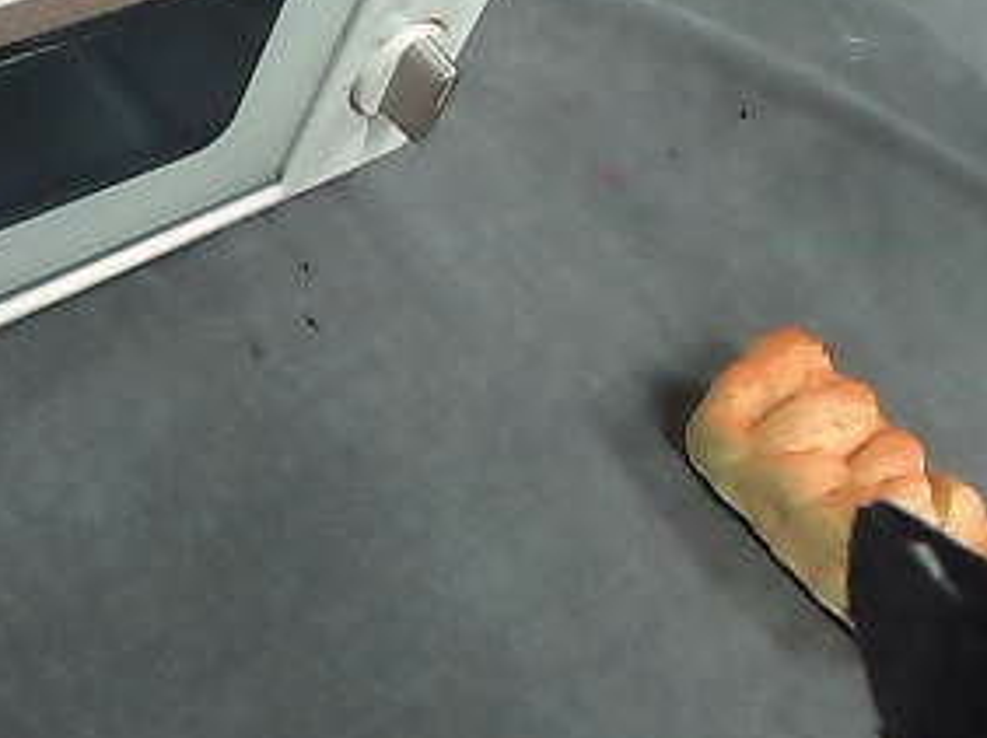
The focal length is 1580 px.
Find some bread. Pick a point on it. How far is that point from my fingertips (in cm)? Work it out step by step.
Where the fingertips would meet: pixel (357, 558), depth ~ 12.3 cm
Bread: pixel (838, 463), depth ~ 49.4 cm
Ahead = object depth - fingertip depth = 49.4 - 12.3 = 37.1 cm
Right of the fingertips ~ 15.2 cm
Down from the fingertips ~ 5.9 cm
Straight-line distance = sqrt(ahead**2 + right**2 + down**2) = sqrt(37.1**2 + 15.2**2 + 5.9**2) = 40.5 cm
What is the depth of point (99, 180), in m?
0.427
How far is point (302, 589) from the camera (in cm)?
44.8
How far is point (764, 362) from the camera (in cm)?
52.3
